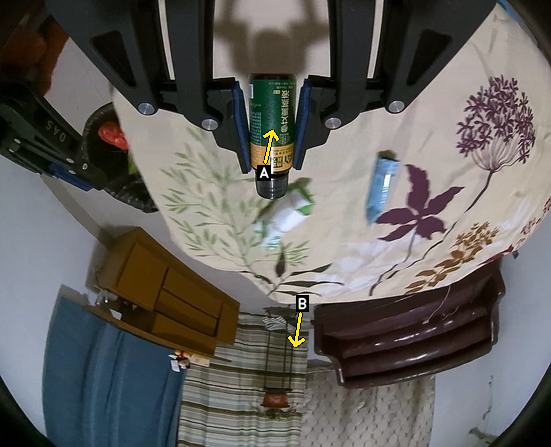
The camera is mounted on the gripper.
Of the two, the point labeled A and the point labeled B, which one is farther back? I think the point labeled B.
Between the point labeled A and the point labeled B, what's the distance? About 2.57 m.
